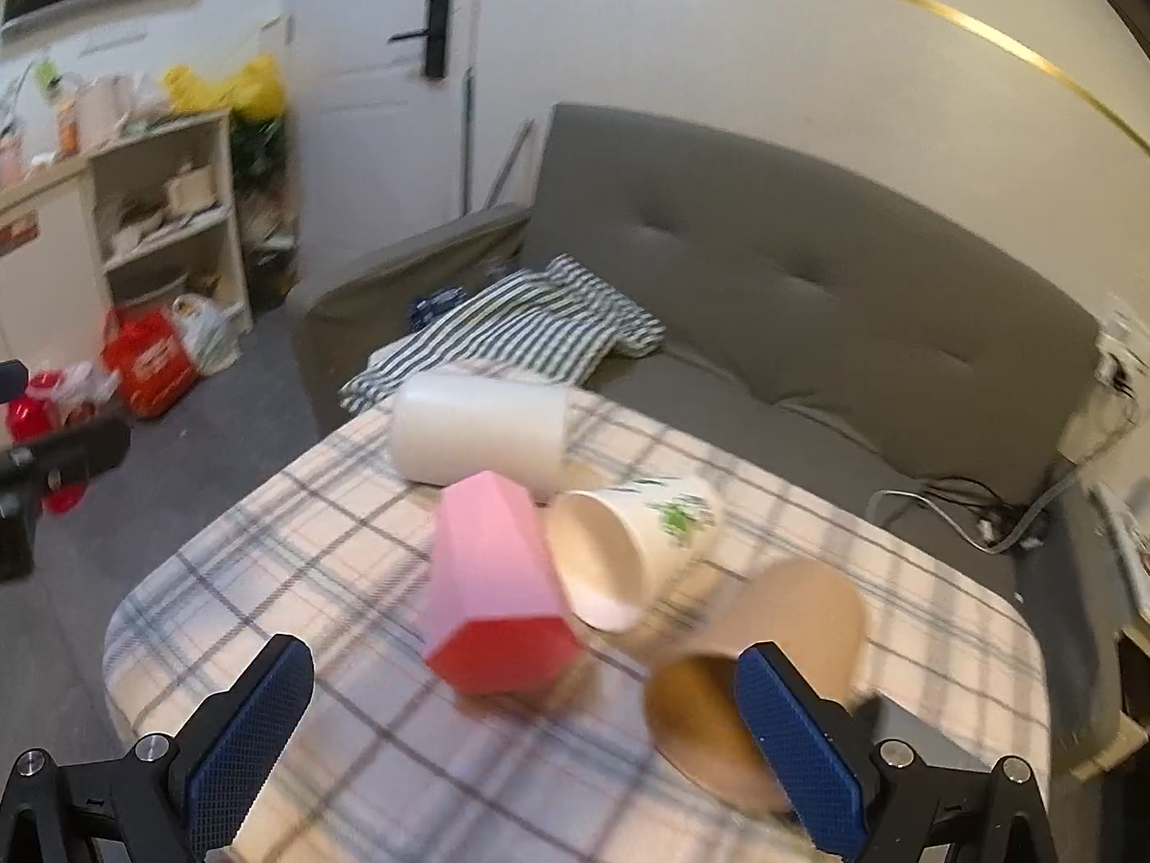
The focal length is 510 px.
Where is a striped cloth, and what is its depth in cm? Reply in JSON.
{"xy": [527, 321], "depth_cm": 79.7}
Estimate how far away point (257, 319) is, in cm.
160.3
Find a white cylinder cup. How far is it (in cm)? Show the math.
Location: (482, 432)
Endpoints: (391, 424), (565, 444)
Span in the image = √((565 - 391)² + (444 - 424)²) = 175 px
True span ≈ 9.8 cm
Distance = focal length × true span / span in the image = 510 × 9.8 / 175 = 28.6 cm
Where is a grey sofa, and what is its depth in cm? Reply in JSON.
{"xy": [815, 288], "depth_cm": 69.4}
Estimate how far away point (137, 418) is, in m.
1.159
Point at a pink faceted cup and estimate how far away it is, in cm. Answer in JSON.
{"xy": [494, 593], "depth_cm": 19.2}
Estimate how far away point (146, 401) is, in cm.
109.5
